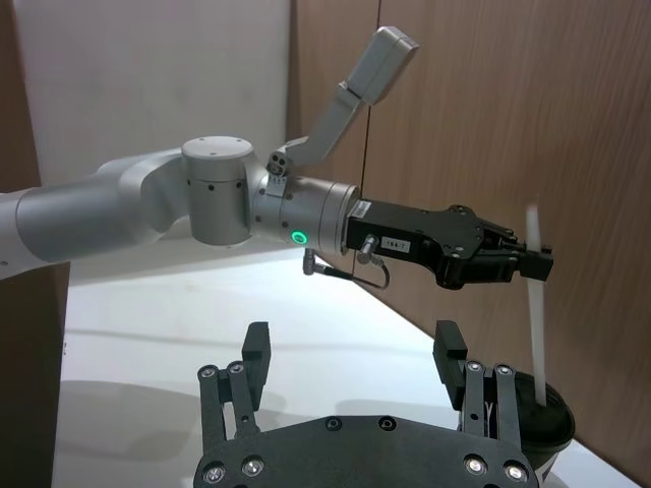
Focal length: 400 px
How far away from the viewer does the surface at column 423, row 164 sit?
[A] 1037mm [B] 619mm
B
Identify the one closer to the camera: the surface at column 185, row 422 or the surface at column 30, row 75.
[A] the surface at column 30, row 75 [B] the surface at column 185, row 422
B
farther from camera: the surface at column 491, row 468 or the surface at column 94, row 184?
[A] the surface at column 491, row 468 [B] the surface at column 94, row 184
B
